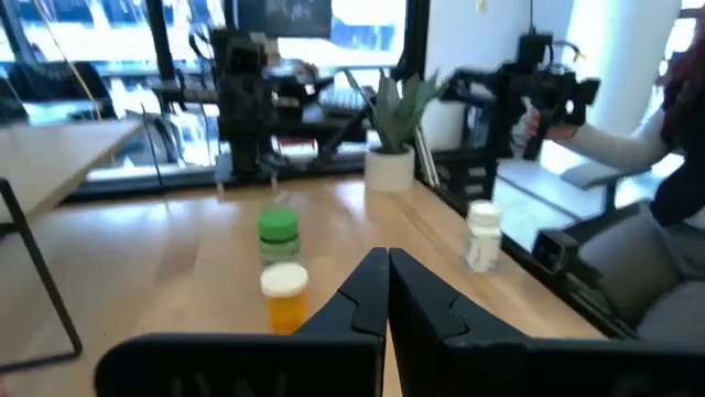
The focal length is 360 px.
Operator: Suppose someone mistakenly exchanged the positions of the white bottle seen at (483, 220) and the white cap seen at (284, 276). Would the white bottle seen at (483, 220) end up on the right or left of the white cap seen at (284, 276) from this camera's view?
Robot: Left
Operator: Which direction should a lid resting on the white bottle seen at (483, 220) be shifted in the image to cover the white cap seen at (284, 276) instead, left or right?
Robot: Left
